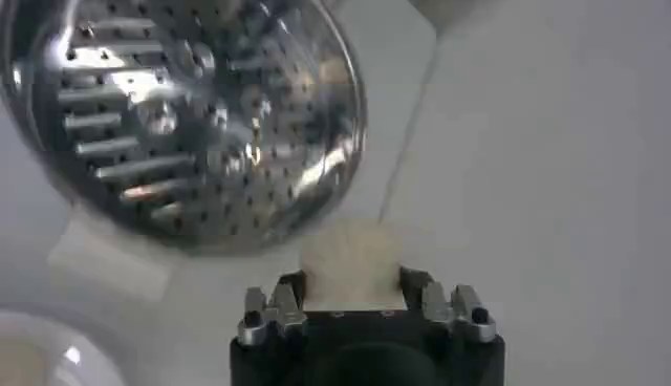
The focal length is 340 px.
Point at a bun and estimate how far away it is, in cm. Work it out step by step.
Location: (350, 269)
Opposite edges: (300, 266), (399, 262)
Span in pixels = sqrt((399 - 300)^2 + (266 - 262)^2) = 99 px
Real span ≈ 5.8 cm
Depth = focal length * real span / span in pixels = 340 * 5.8 / 99 = 19.9 cm
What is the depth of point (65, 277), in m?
0.383
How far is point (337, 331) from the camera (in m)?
0.125
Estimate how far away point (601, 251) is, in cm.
32.1
